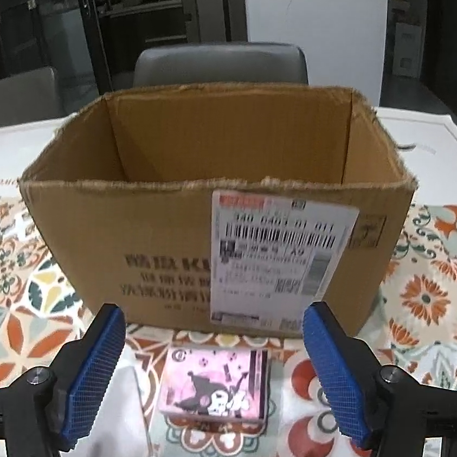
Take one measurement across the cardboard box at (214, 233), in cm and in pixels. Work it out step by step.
Actual span ≈ 20.5 cm
Opposite edges: (207, 332), (225, 83)
Span in the image = √((225 - 207)² + (332 - 83)²) = 250 px
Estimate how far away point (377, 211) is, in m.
0.152
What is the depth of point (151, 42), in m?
3.003
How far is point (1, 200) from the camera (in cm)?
45.4
